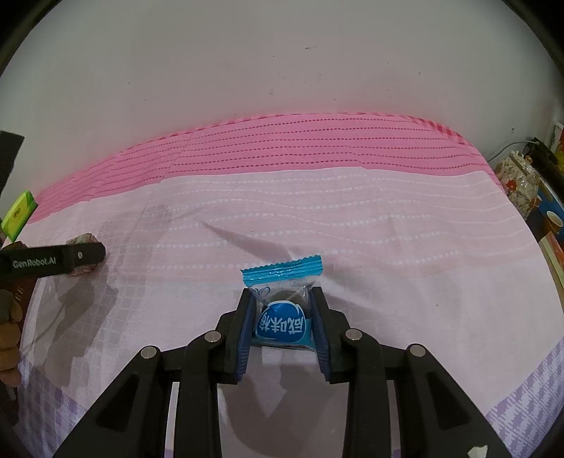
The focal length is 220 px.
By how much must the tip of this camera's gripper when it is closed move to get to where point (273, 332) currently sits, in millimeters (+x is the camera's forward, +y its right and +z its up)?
(-35, -4, -7)

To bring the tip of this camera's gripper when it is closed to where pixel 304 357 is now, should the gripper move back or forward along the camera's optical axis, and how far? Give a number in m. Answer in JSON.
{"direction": "back", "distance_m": 0.026}

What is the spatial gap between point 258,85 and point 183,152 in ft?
0.502

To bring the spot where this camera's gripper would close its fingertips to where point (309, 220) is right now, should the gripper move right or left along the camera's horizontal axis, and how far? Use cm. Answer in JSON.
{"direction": "right", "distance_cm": 2.1}

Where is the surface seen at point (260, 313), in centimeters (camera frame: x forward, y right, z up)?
(9.9, -0.9, -3.5)

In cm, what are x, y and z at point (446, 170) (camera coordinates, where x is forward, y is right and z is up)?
(21.4, 21.8, 9.1)

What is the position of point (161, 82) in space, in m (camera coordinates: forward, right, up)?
(0.245, -0.192, 0.254)

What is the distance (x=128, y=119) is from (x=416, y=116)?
52.3 centimetres

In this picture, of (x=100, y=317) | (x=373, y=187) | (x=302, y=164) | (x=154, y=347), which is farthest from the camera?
(x=302, y=164)

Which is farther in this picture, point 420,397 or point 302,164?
point 302,164

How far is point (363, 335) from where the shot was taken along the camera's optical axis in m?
0.074

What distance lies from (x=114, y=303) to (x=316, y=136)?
11.37 inches

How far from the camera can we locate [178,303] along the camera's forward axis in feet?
0.422

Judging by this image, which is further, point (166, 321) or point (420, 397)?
point (166, 321)

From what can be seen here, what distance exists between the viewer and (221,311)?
0.124 meters

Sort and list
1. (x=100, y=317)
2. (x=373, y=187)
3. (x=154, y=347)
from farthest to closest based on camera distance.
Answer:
(x=373, y=187) > (x=100, y=317) > (x=154, y=347)

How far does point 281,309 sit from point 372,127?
0.943 feet

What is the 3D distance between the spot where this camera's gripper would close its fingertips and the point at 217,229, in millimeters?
76

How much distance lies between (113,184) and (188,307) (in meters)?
0.258

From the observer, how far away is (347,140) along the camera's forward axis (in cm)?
25.2

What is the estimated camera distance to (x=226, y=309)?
125mm

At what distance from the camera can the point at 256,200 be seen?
18.5cm

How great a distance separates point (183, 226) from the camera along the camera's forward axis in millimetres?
172

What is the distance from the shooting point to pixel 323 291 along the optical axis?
0.412 feet

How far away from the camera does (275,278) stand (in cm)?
11.0

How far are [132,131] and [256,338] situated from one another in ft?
1.358

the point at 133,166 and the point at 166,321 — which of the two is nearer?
the point at 166,321
